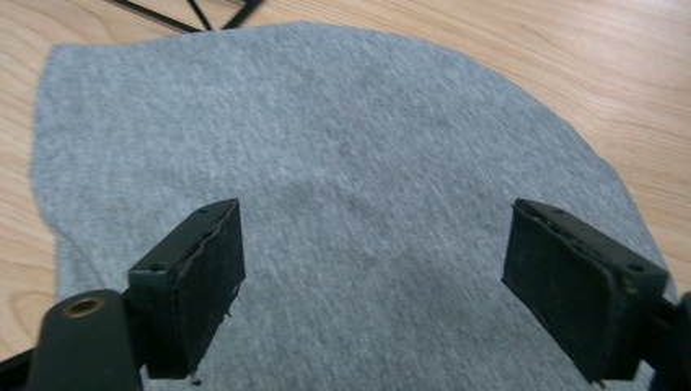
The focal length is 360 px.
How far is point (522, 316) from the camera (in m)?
0.128
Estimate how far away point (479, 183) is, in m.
0.150
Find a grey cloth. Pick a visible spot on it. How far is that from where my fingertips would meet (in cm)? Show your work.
Where the fingertips would meet: at (372, 216), depth ≈ 11.2 cm
Grey cloth: at (375, 144), depth ≈ 15.5 cm
Ahead = object depth - fingertip depth = 15.5 - 11.2 = 4.3 cm
Right of the fingertips ≈ 0.5 cm
Down from the fingertips ≈ -2.9 cm
Straight-line distance = sqrt(ahead^2 + right^2 + down^2) = sqrt(4.3^2 + 0.5^2 + (-2.9)^2) = 5.2 cm
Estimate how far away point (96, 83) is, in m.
0.158
